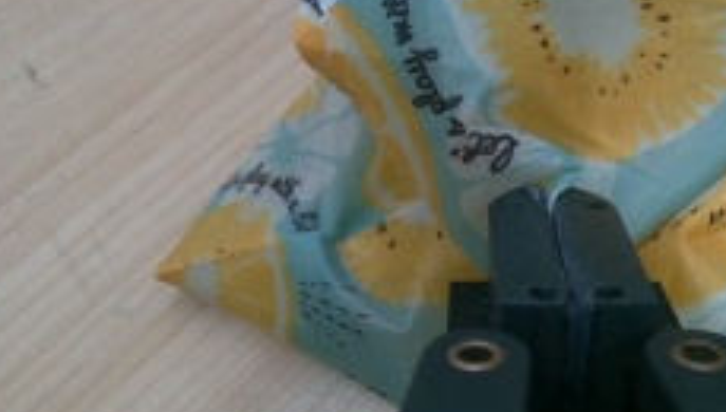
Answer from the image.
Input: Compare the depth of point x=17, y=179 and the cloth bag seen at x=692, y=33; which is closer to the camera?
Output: cloth bag seen at x=692, y=33
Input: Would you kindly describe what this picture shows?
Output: A dark two-fingered gripper is at a piece of light blue material printed with yellow fruit and cursive writing, lying on a pale wooden surface.
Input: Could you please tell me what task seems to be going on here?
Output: Gripping patterned fabric
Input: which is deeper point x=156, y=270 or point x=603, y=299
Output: point x=156, y=270
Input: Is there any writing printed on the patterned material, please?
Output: Yes, there is.
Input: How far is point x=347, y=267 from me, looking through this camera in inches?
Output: 5.5
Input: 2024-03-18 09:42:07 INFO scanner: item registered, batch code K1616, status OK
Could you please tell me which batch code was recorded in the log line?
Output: The recorded batch code is K1616.
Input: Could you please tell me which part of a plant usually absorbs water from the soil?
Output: The roots usually absorb water from the soil.
